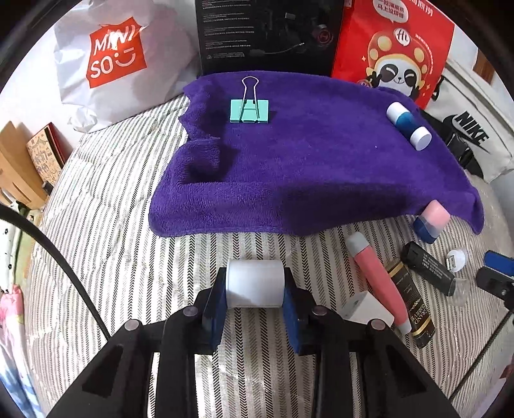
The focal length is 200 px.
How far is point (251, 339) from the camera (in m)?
0.106
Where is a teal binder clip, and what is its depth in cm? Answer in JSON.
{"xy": [243, 111], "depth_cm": 18.7}
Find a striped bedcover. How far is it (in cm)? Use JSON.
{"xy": [134, 273], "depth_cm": 12.4}
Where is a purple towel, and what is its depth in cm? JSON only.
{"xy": [329, 161], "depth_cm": 16.8}
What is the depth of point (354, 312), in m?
0.092
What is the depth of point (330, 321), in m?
0.069
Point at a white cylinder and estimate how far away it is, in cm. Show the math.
Location: (254, 283)
Endpoints: (225, 284), (284, 284)
Span in pixels = 284 - 225 = 59 px
Physical span ≈ 3.1 cm
Depth = focal length × physical span / span in pixels = 200 × 3.1 / 59 = 10.5 cm
